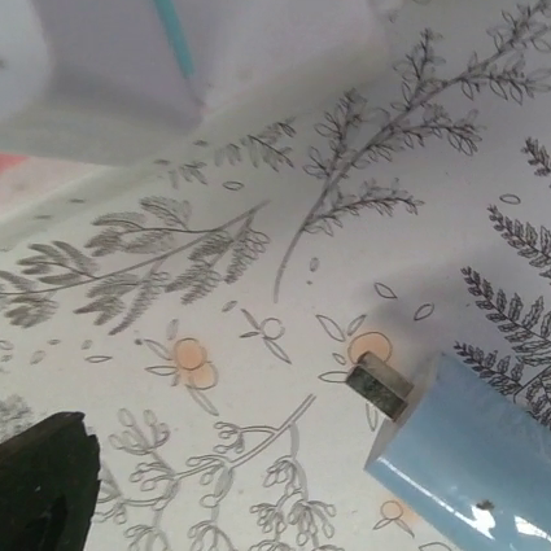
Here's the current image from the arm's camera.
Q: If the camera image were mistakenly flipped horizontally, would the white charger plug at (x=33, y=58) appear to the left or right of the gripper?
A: Right.
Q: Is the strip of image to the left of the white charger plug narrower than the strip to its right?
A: Yes.
